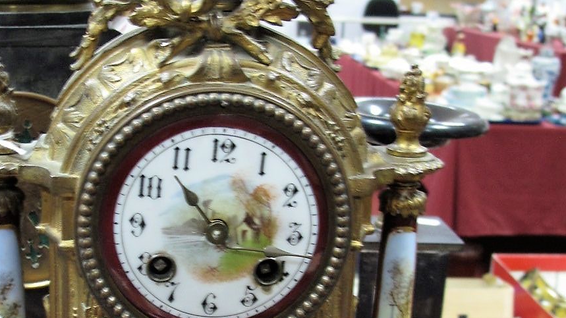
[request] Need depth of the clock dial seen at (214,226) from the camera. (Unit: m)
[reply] 0.537 m
